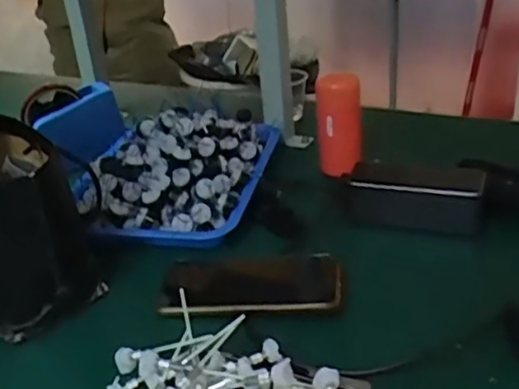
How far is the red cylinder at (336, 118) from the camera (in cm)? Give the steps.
Edge pixels: (338, 72), (338, 177)
Real size: about 12.0 cm
Size in the image = 177 - 72 = 105 px
Focal length: about 630 px
Distance from the camera = focal length * real size / size in the image = 630 * 12.0 / 105 = 72.0 cm
